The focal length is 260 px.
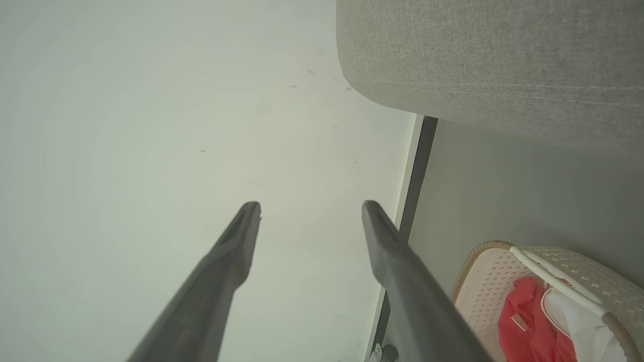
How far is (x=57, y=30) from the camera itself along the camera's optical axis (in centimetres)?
46.0

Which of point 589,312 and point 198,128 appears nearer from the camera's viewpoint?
point 589,312

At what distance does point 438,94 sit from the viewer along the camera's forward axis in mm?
225

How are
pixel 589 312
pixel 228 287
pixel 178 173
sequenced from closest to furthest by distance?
pixel 228 287 < pixel 589 312 < pixel 178 173

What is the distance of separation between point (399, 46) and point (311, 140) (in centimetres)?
40.7

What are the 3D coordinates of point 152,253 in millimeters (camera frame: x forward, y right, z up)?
(670, -458, -195)

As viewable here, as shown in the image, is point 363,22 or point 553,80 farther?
point 363,22

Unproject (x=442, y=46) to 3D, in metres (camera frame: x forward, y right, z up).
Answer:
(0.187, 0.085, 0.095)

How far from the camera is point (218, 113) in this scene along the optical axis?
1.879 ft

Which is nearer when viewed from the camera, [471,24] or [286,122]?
[471,24]

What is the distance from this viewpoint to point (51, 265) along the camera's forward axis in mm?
622

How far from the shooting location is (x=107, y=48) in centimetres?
48.9

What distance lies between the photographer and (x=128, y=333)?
75.5cm

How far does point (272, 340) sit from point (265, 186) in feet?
2.013

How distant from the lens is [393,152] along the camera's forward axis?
0.685m

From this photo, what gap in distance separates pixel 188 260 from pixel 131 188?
0.241 m

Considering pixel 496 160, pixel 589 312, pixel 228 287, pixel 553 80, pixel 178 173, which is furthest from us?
pixel 178 173

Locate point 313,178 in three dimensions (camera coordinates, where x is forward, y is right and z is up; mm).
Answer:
(673, -23, 7)

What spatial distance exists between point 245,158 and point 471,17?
541 mm

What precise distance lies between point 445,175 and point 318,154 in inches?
12.95

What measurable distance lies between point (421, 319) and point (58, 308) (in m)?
1.051

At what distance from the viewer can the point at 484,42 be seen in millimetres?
153

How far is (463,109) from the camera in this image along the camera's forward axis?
0.215 metres
